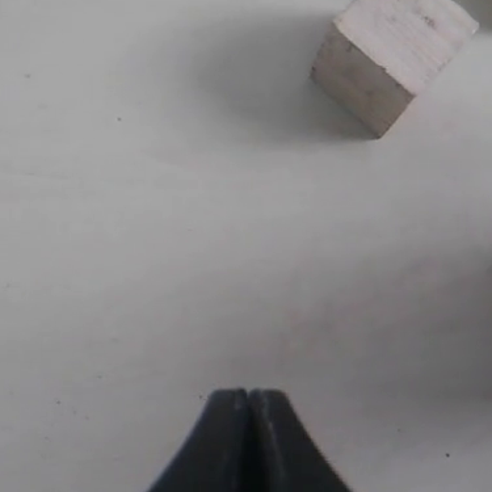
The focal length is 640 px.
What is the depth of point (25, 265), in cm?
30.0
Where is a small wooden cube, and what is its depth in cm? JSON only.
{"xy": [400, 32], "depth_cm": 28.7}
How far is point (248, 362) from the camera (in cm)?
30.3
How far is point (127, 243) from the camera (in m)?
0.31
